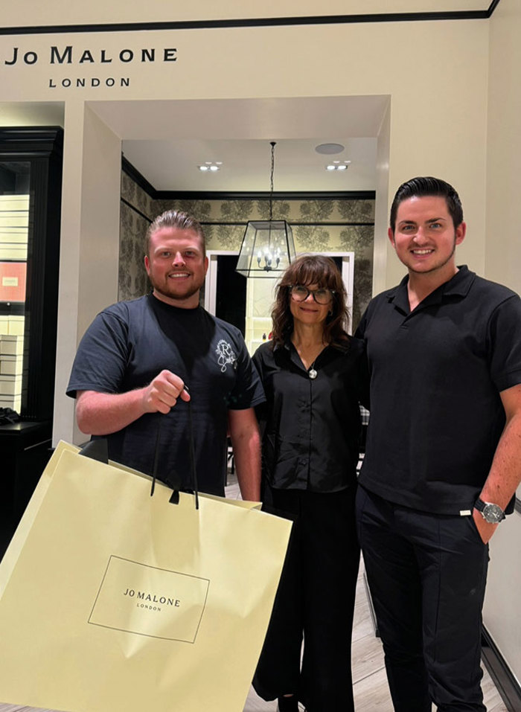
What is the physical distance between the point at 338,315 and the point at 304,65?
1.38m

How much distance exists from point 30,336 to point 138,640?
7.09 feet

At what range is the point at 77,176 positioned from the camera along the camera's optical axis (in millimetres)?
2402

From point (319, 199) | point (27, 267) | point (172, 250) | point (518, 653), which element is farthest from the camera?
point (319, 199)

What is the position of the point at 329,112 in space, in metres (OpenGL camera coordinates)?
(0.32, 1.15, -2.38)

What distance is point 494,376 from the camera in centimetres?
119

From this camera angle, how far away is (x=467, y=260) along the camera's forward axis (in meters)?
2.17

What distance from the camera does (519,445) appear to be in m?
1.16

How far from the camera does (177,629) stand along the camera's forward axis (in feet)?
2.77

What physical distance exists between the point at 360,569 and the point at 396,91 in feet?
8.58

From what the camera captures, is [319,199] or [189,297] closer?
[189,297]

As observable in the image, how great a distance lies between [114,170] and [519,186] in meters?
2.01

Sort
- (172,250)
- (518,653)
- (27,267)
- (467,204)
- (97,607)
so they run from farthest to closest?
(27,267)
(467,204)
(518,653)
(172,250)
(97,607)

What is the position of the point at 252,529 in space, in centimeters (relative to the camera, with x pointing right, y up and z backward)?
(-1, -31, -90)

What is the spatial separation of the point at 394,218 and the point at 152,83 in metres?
1.59

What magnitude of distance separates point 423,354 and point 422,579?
57 centimetres

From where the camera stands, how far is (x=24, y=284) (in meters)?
2.70

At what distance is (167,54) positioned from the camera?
91.1 inches

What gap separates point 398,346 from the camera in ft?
4.29

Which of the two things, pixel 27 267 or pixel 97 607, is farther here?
pixel 27 267

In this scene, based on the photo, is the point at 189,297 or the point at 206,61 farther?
the point at 206,61

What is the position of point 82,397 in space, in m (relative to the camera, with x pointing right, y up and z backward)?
(-0.42, -0.10, -1.19)

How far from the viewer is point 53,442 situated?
7.97ft
